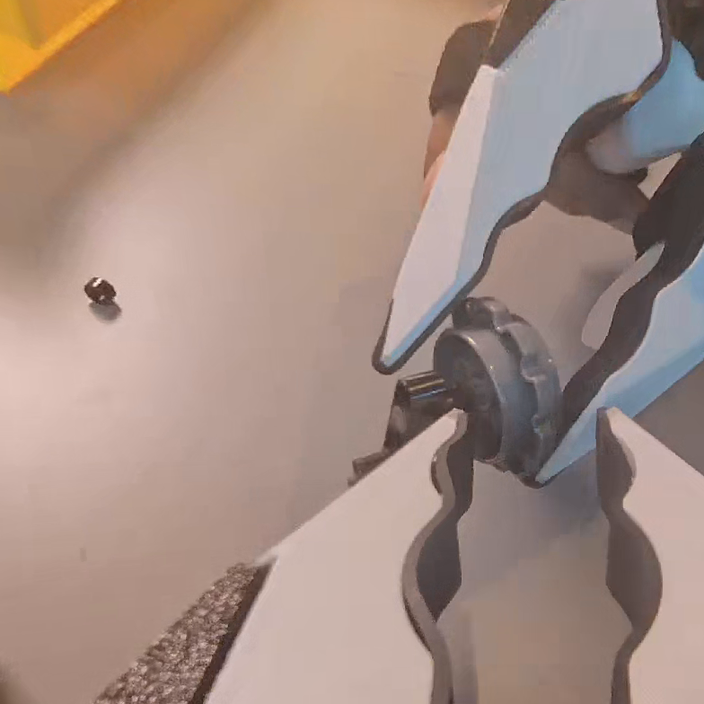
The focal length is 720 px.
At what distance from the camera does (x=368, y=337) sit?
9.98 inches

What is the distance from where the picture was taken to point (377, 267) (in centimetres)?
27.6

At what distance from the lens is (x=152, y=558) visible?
0.195 m

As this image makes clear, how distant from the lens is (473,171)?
15.6cm

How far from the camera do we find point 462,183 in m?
0.157

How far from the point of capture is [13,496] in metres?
0.204

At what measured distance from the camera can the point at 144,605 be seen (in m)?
0.186
